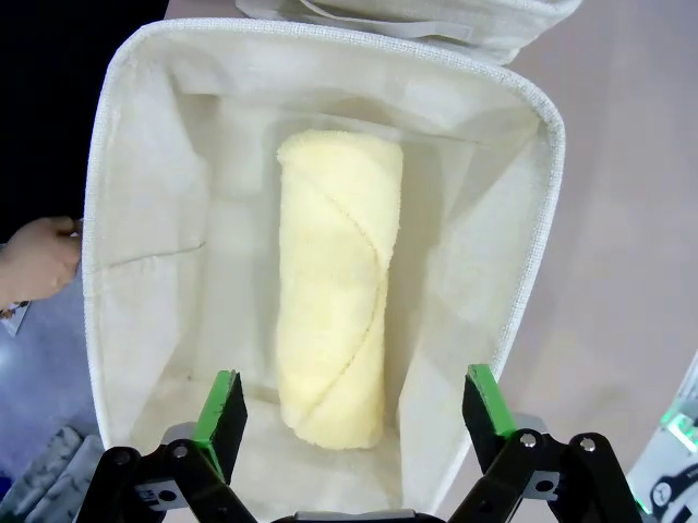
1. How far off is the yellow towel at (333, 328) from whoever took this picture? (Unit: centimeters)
~24.4 cm
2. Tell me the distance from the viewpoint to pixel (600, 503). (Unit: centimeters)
~6.5 cm
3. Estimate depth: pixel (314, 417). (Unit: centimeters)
~26.7 cm
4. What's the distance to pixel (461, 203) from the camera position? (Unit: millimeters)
~255 mm
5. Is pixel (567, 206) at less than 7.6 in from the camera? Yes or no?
no
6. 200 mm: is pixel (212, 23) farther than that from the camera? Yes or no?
no
